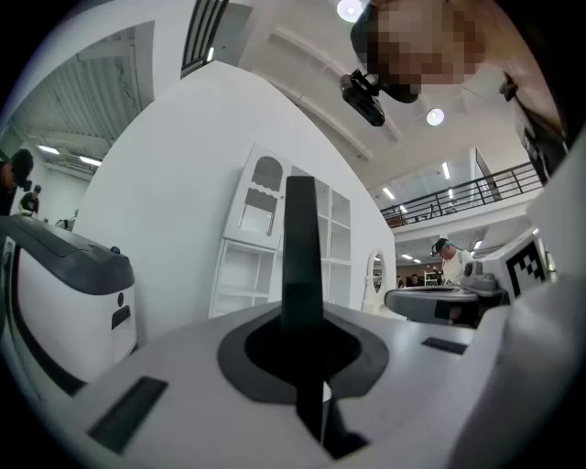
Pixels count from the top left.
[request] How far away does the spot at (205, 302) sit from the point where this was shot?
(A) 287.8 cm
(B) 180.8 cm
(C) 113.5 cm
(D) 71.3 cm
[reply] D
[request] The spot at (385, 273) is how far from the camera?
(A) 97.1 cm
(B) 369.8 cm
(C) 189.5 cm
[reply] C
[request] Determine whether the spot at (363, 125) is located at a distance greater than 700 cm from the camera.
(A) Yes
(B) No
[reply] B
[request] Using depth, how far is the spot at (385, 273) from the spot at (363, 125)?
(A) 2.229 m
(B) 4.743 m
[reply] B
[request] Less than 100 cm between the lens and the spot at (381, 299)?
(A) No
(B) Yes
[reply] A
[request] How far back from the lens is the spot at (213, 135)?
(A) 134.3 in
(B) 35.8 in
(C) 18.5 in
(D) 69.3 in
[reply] B
